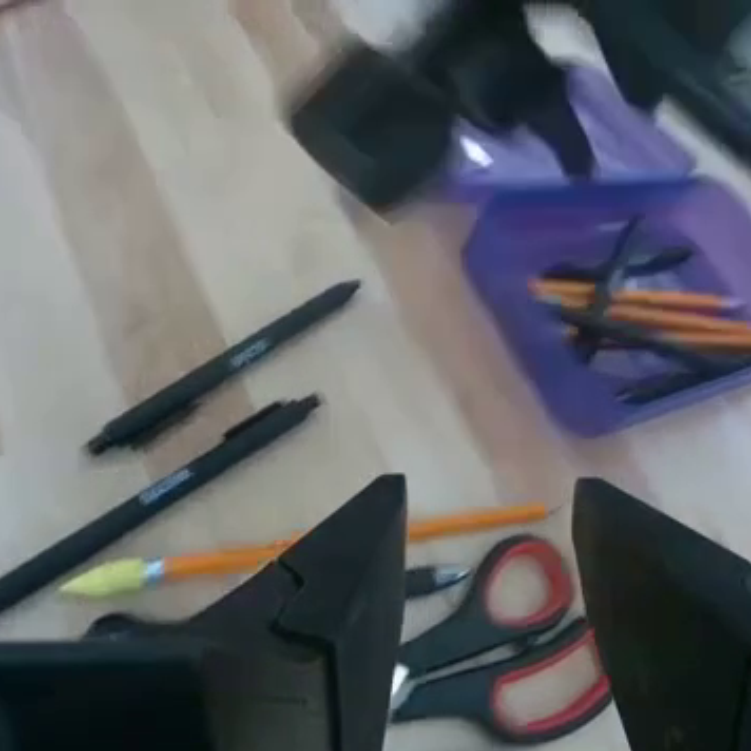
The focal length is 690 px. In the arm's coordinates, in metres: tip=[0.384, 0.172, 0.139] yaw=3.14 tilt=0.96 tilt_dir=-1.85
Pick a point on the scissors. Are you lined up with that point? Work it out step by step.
Scissors: pixel (488, 631)
Going straight down, the gripper lands at: (293, 664)
Offset right in the picture ≈ 0.071 m
Offset up in the picture ≈ 0.015 m
Picture right, in the arm's axes = (cos(yaw), sin(yaw)) = (cos(3.14), sin(3.14)) = (-1.000, 0.002)
Picture up, in the arm's axes = (-sin(yaw), cos(yaw)) = (-0.002, -1.000)
Move = offset right × picture right + offset up × picture up = 0.071 × (-1.000, 0.002) + 0.015 × (-0.002, -1.000) = (-0.071, -0.015) m
Goal = tip + move = (0.384, 0.172) + (-0.071, -0.015) = (0.313, 0.157) m
Length of the move = √((-0.071)² + (-0.015)²) = 0.073 m
Lined up (within 0.02 m)? 0.073 ≥ 0.02, so no
